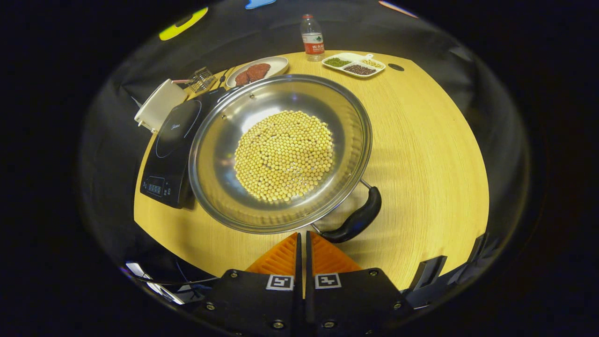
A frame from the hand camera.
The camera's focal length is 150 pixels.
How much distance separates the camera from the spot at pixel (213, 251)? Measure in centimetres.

I'd estimate 21.1 cm.

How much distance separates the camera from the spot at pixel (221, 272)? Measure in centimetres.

I'd estimate 19.3 cm.

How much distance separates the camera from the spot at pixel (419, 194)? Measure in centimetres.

I'd estimate 18.1 cm.

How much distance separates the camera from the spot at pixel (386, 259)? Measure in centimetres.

I'd estimate 16.0 cm.

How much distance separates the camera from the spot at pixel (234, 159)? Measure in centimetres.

I'd estimate 23.8 cm.

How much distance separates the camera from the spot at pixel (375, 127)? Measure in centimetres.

I'd estimate 23.8 cm.

